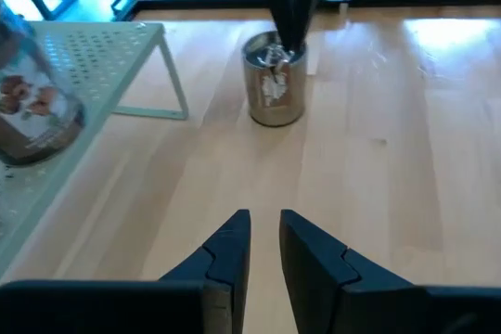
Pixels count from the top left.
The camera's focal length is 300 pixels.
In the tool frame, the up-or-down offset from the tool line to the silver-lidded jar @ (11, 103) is 0.031 metres up.
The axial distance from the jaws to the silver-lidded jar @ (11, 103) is 0.090 metres.
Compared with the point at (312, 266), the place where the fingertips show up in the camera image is higher.
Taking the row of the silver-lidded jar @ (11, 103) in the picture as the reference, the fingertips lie below it.
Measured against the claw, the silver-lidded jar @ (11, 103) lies left.
